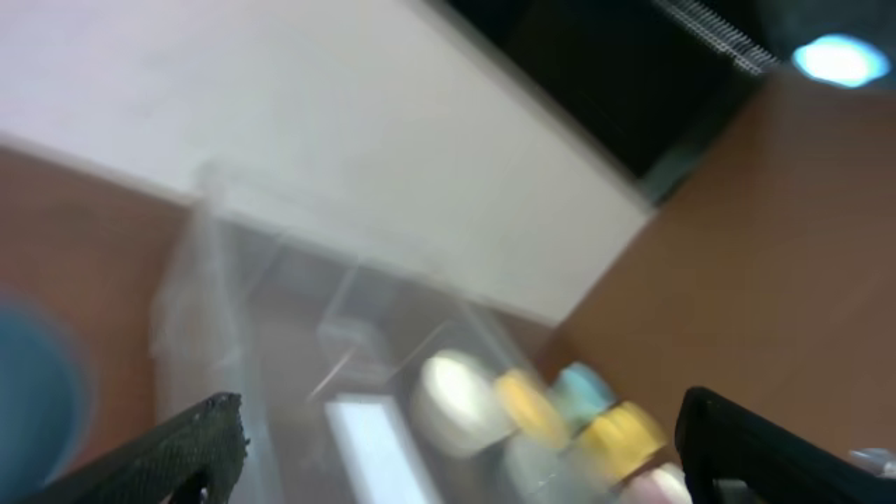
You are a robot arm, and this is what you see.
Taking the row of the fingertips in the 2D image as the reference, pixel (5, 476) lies below it.
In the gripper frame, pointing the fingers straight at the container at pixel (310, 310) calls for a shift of 0.154 m to the left and 0.201 m down.
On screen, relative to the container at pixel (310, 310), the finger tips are lower.
